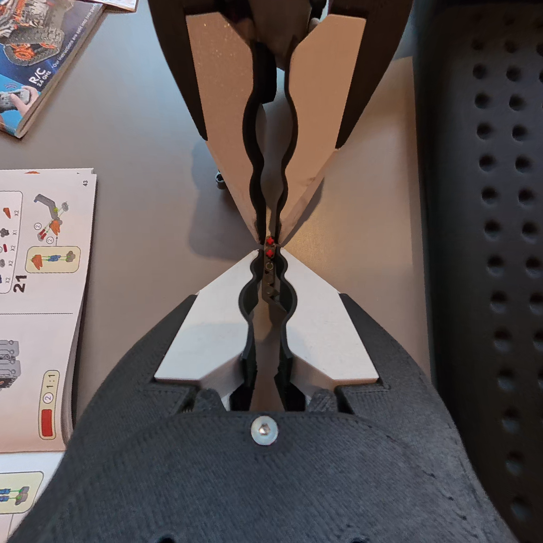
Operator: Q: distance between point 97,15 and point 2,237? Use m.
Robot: Just about 0.182 m.
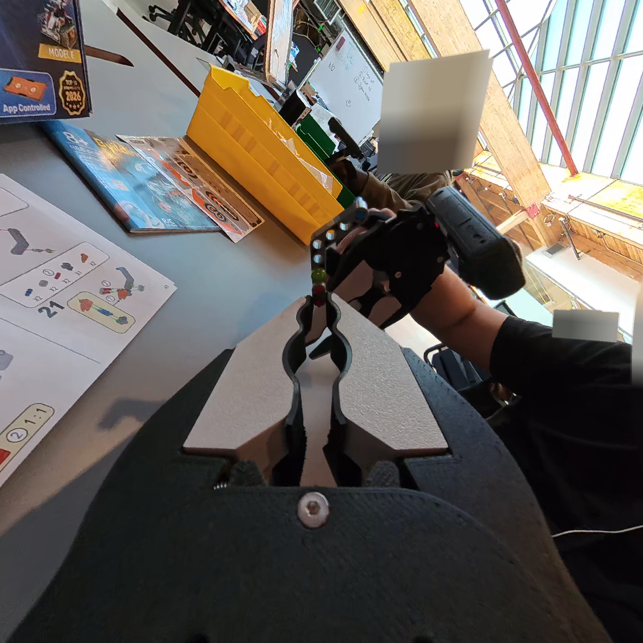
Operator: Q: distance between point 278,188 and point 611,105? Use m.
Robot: Just about 7.174 m.
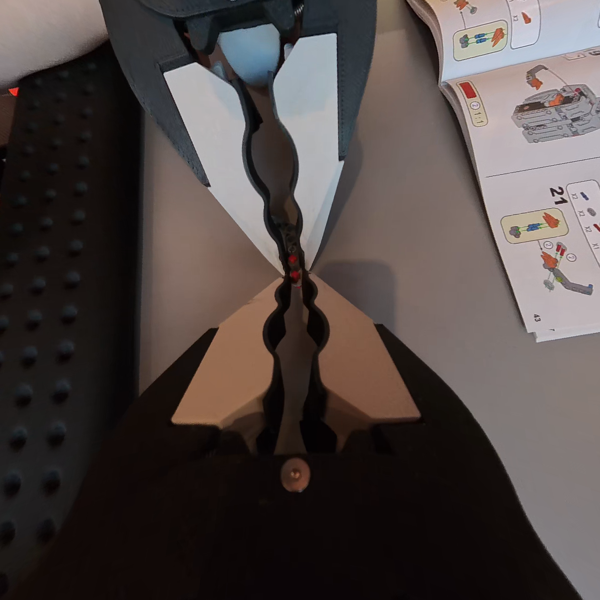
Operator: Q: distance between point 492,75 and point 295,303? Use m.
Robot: Just about 0.206 m.
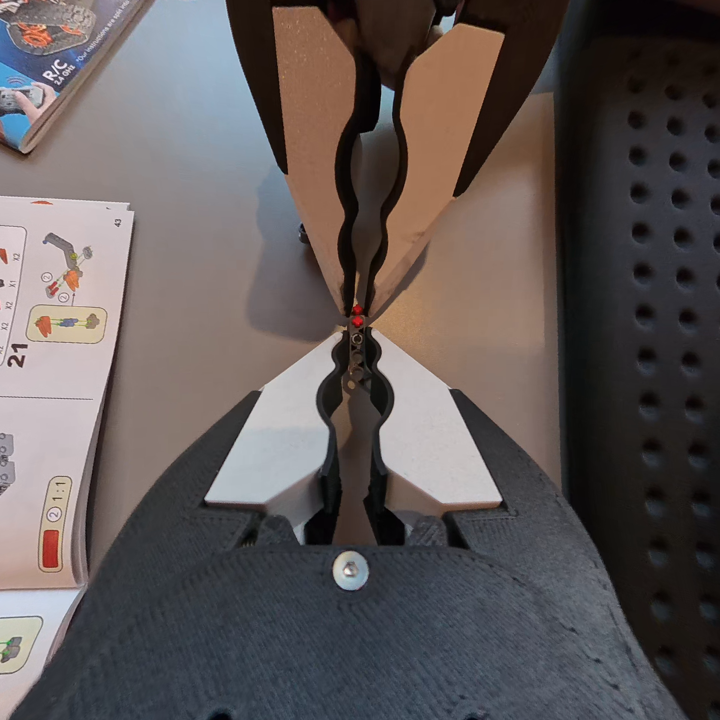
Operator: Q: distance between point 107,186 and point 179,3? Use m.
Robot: Just about 0.119 m.
